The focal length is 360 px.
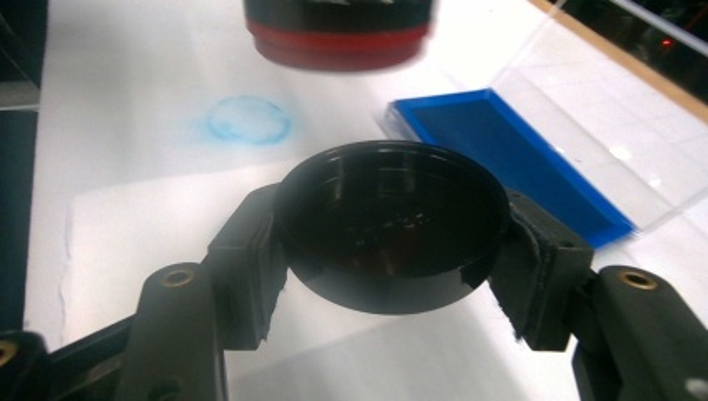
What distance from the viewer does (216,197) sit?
0.178 m

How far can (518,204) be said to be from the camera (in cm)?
9.3

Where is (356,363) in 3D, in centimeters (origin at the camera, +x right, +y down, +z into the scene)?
(0.2, 6.3, 14.1)

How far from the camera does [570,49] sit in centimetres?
38.3

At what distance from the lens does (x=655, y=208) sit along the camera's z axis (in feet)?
0.778

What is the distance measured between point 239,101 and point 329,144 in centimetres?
6.6

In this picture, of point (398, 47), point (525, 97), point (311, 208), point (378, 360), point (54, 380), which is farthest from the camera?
point (525, 97)

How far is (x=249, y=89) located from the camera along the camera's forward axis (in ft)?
0.781

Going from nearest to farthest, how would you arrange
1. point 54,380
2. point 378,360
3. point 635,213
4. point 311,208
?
point 54,380
point 311,208
point 378,360
point 635,213

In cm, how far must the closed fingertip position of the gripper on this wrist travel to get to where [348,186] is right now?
2.4

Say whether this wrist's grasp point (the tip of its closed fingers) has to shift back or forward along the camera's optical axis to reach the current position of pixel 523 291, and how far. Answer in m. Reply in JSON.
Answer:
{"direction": "back", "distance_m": 0.030}

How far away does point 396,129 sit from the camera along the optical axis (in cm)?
23.2

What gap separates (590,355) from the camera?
0.068m

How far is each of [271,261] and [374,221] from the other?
4.0 cm

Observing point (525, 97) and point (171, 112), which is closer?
point (171, 112)

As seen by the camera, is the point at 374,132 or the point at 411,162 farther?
the point at 374,132

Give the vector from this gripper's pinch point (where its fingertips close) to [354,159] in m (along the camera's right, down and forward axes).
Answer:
(-0.008, -0.023, 0.015)

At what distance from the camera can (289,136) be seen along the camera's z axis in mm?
216

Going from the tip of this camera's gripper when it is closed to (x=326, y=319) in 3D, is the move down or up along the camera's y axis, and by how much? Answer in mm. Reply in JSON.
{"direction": "down", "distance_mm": 41}

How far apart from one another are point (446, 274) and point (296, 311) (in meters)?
0.090

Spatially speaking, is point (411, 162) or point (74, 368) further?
point (411, 162)

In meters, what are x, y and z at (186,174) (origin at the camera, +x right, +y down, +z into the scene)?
(-0.085, -0.014, 0.185)

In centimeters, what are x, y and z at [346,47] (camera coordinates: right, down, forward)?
(-0.1, -3.6, 8.4)

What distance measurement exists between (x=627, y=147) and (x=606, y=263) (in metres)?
0.132

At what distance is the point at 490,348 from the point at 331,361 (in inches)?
2.72

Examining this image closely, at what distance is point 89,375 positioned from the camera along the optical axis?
6.1 cm

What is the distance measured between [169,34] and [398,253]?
0.258 metres
